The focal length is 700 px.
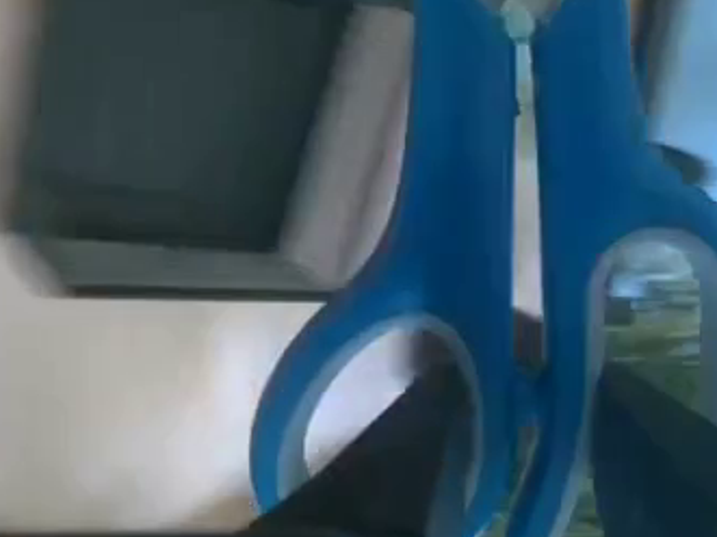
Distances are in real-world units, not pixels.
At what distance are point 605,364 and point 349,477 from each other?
0.045 meters

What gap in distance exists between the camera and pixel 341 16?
0.259m

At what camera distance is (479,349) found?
92mm

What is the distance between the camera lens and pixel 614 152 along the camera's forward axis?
92mm

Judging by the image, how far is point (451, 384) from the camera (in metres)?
0.097

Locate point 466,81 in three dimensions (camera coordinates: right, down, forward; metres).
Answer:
(0.014, -0.024, 0.090)

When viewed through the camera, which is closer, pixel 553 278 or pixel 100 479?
pixel 553 278

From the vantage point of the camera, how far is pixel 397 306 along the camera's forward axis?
0.093 meters

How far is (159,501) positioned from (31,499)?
52 millimetres

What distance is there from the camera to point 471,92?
0.090 metres

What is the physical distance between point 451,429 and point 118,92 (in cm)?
18.4

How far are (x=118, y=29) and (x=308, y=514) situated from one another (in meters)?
0.198

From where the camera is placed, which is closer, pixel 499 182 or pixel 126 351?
pixel 499 182

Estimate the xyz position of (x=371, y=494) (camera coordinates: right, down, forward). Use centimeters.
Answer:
(0.1, 2.1, 6.6)

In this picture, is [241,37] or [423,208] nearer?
[423,208]

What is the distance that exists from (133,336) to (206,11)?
0.387 ft

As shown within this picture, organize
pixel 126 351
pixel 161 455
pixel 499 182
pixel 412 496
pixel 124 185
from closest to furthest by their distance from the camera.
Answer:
1. pixel 412 496
2. pixel 499 182
3. pixel 124 185
4. pixel 126 351
5. pixel 161 455

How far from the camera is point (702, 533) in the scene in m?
0.060

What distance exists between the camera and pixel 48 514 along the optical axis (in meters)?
0.281

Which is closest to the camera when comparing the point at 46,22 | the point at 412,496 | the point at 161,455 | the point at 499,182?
the point at 412,496

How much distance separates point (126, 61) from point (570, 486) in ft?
0.632

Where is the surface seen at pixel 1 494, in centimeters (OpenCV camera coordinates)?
(-12.6, 8.1, 26.6)

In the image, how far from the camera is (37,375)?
0.257 m
